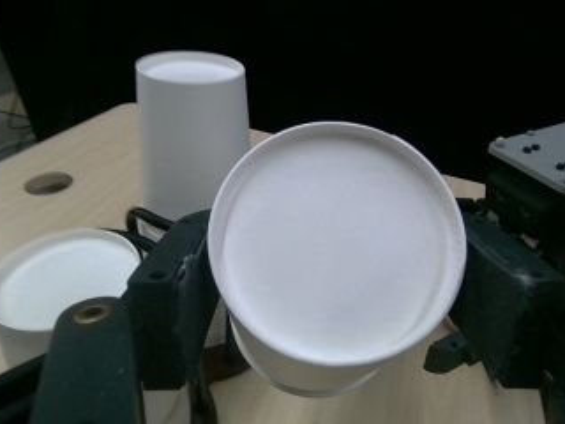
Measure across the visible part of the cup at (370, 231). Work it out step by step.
Physical size ≈ 5.4 cm
Edges: (226, 304), (451, 192)
Size in pixels = √((451 − 226)² + (304 − 192)²) = 251 px
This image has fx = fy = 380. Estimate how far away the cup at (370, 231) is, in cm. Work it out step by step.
Distance = focal length × physical size ÷ size in pixels = 380 × 5.4 ÷ 251 = 8.2 cm
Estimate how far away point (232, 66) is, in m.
0.201
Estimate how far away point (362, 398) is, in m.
0.268
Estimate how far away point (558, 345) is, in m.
0.068
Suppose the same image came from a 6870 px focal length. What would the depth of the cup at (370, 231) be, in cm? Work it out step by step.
Distance = focal length × physical size ÷ size in pixels = 6870 × 5.4 ÷ 251 = 147.8 cm
